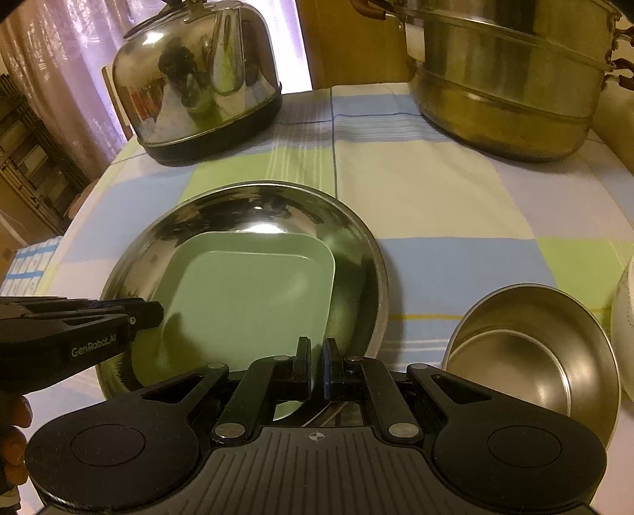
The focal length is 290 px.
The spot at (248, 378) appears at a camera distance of 0.08 m.
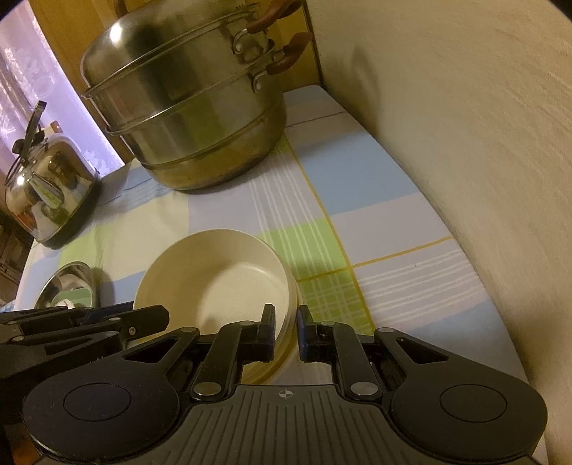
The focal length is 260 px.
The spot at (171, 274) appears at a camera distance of 0.18 m.
